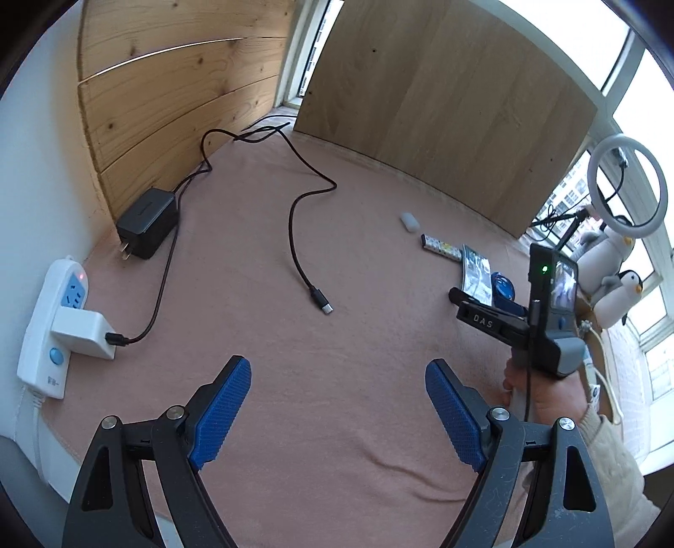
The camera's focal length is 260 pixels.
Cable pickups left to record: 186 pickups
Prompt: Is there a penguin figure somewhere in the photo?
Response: Yes, there are penguin figures at the right side by the window.

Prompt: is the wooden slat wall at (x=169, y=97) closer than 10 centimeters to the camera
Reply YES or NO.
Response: NO

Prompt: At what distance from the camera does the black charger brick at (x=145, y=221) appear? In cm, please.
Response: 19.4 centimeters

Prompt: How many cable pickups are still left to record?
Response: 186 pickups

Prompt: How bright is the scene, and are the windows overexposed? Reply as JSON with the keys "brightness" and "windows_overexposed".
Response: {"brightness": "bright", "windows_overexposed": true}

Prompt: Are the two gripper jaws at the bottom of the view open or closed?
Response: Open, wide apart

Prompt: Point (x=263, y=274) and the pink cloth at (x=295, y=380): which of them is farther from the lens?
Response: point (x=263, y=274)

